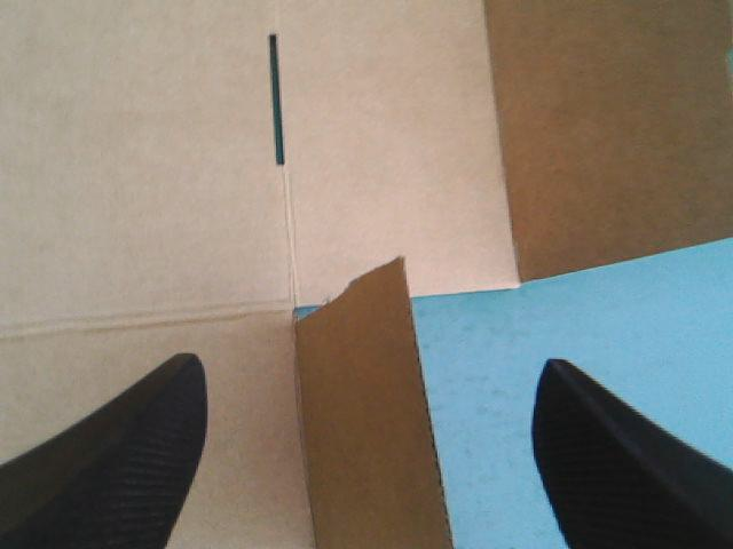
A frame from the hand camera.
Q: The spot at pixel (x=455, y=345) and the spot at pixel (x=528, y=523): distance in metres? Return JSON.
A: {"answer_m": 0.080}
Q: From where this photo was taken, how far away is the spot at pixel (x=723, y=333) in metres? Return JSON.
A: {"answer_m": 0.286}
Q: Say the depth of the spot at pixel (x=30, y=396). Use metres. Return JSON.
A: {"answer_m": 0.207}
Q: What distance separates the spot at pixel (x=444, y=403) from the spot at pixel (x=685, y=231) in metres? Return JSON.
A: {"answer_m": 0.116}
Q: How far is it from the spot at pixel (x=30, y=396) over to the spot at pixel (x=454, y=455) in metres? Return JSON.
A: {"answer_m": 0.167}
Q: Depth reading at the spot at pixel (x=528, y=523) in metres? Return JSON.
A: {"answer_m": 0.244}
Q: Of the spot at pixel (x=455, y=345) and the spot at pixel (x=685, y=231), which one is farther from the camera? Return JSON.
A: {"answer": "spot at pixel (x=455, y=345)"}
